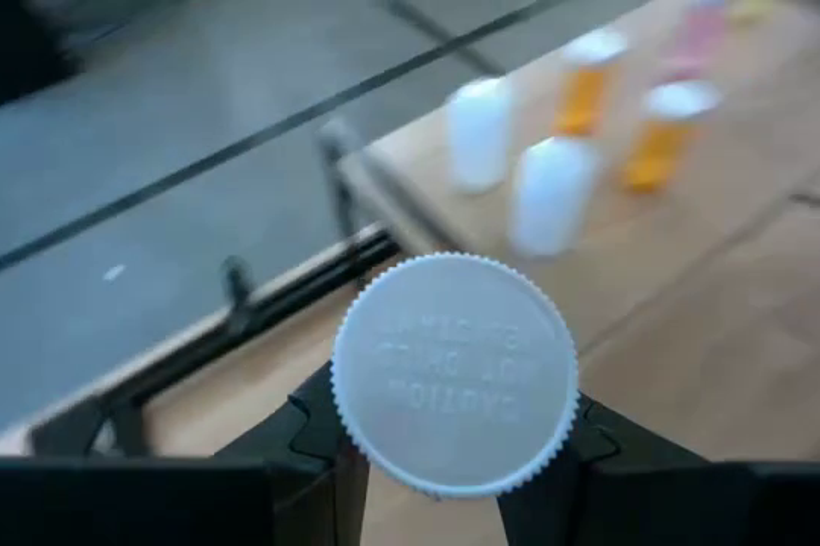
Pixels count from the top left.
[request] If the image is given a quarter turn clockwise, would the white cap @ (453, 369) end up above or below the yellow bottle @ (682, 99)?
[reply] Above
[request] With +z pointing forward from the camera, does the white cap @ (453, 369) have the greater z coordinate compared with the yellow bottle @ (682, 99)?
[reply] No
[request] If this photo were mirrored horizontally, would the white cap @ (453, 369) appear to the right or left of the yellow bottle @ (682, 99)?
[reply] Right
